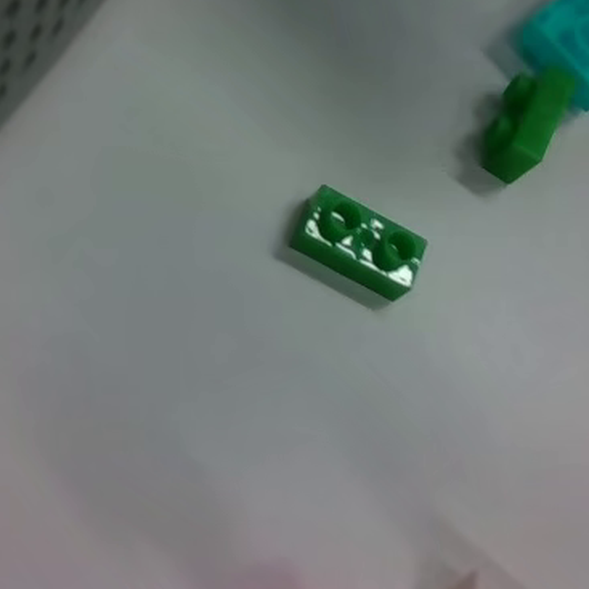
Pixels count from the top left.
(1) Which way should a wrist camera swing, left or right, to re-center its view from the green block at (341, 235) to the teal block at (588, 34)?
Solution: Right
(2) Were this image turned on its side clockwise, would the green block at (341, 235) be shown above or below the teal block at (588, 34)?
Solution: Above
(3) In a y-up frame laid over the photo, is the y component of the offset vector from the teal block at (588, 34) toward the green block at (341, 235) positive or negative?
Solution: Negative
